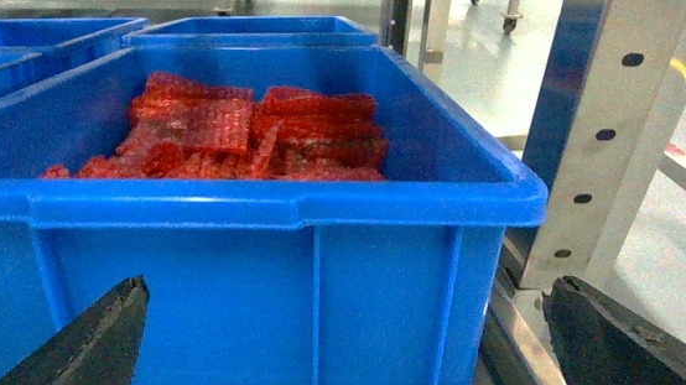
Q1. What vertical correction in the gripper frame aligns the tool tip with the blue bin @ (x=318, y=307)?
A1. 11.4 centimeters down

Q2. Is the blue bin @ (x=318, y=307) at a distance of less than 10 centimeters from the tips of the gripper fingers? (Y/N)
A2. N

